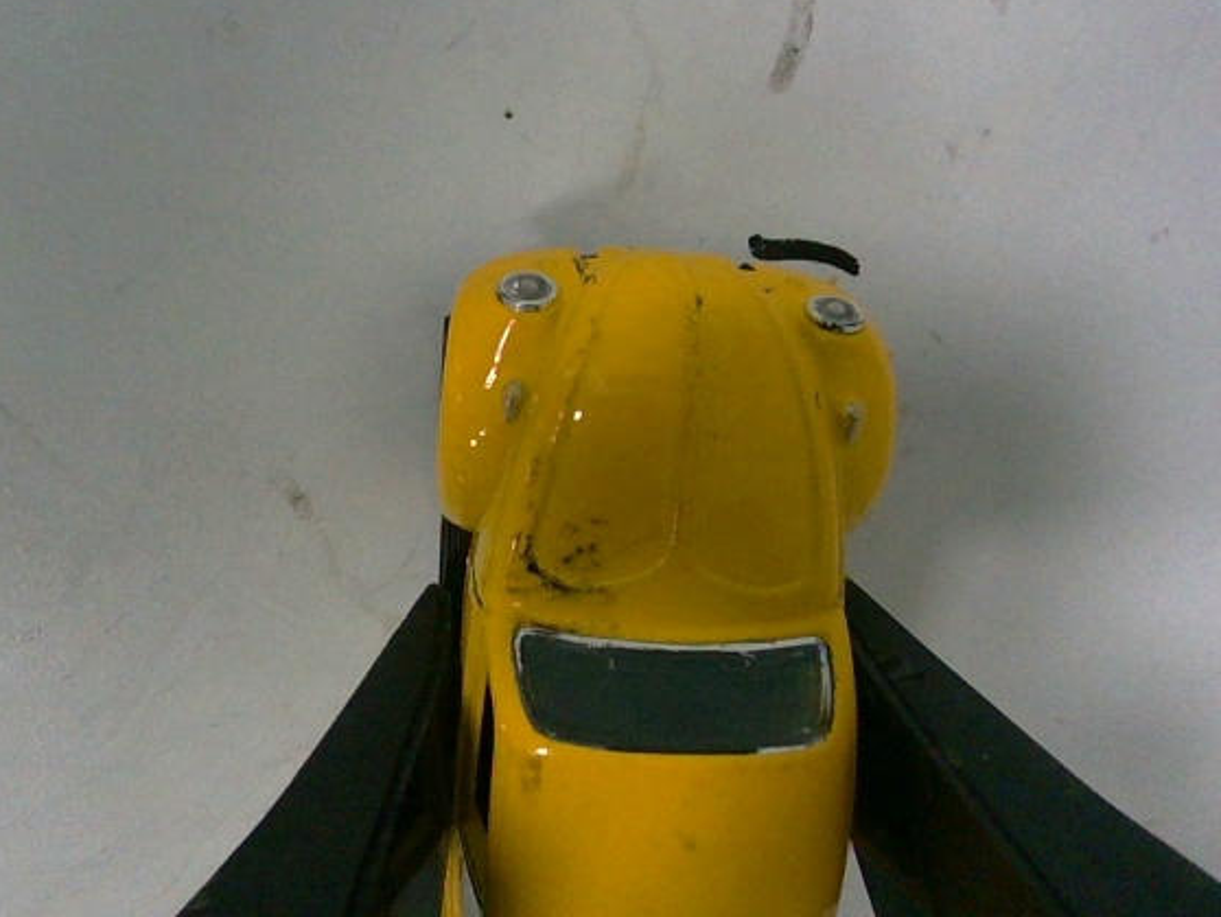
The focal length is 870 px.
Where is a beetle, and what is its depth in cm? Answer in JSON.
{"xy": [668, 423], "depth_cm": 7.7}
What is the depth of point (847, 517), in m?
0.09
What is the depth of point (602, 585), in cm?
7.7
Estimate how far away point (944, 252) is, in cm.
11.6
